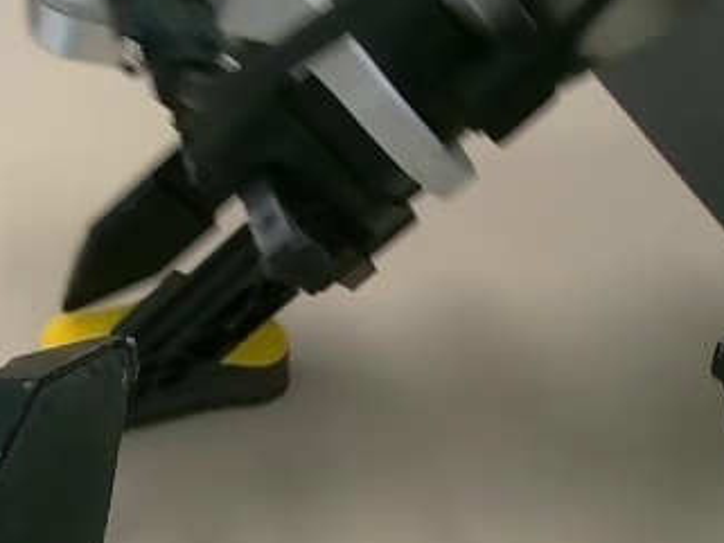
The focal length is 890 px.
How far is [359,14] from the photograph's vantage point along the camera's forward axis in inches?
6.46

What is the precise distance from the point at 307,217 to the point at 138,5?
5.5 cm

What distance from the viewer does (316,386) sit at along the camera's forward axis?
0.261 meters

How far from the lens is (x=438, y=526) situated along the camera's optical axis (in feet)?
0.742

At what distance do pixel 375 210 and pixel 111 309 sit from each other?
120mm

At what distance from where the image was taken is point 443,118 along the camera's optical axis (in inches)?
7.40

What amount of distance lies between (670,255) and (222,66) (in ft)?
0.573

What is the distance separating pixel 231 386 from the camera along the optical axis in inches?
10.00

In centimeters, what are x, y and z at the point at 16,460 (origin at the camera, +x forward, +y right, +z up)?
(6.9, -2.7, -1.5)

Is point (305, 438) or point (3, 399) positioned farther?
point (305, 438)

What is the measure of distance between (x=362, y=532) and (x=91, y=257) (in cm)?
11.6

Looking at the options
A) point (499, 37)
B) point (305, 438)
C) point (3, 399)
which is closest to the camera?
point (3, 399)

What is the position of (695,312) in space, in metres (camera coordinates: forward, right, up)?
(0.268, 0.101, -0.012)

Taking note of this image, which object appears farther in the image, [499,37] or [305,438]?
[305,438]

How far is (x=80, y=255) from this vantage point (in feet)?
0.889

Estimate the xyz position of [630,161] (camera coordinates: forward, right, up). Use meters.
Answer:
(0.323, 0.097, 0.040)

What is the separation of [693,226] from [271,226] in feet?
0.550

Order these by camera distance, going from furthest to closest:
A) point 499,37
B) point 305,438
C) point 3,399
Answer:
point 305,438
point 499,37
point 3,399

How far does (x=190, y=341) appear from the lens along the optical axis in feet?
0.791

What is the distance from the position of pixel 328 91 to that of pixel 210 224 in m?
0.086

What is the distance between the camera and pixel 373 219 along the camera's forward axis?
0.199 meters

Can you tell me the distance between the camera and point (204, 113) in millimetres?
170
